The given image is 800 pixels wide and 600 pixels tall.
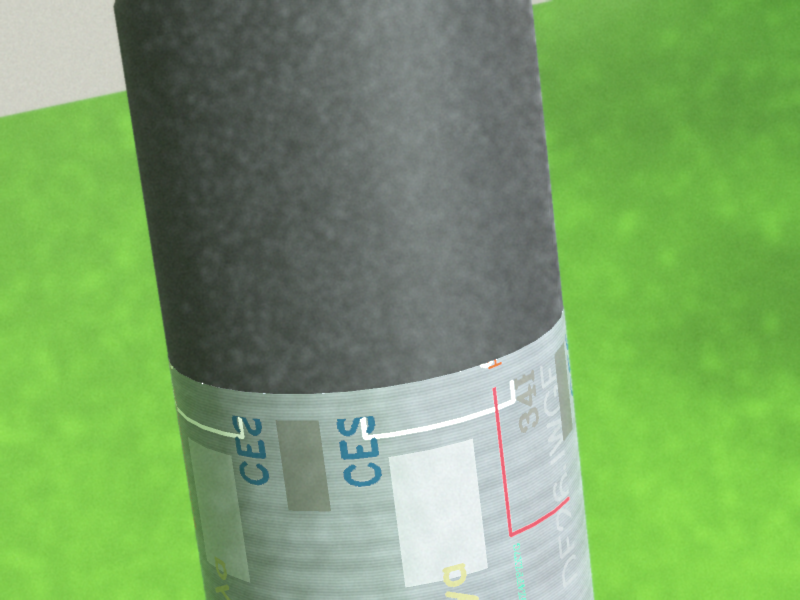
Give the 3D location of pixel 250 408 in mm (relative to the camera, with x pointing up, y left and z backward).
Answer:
(-22, 31, -462)

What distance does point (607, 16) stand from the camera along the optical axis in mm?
5195

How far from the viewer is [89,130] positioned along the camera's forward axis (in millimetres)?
4639

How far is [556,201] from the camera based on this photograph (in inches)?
142.70

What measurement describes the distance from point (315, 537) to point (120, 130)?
4191 millimetres

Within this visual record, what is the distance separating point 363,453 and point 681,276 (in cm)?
271.6

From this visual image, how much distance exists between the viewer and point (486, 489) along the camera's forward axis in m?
0.467

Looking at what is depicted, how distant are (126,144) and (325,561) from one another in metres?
4.044

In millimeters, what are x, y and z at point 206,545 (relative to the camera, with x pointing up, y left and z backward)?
(-54, 42, -490)

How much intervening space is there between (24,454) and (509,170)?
2.357 metres

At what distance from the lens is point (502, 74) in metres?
0.454

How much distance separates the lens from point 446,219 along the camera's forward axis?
0.449 m

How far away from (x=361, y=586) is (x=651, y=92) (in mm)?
3930

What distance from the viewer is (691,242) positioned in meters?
3.302

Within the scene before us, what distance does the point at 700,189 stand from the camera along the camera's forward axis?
3588 millimetres

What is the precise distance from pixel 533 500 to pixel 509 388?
0.027 meters

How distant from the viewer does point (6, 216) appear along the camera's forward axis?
3.986 m

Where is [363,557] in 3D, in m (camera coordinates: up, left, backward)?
(-0.053, 0.008, -0.465)
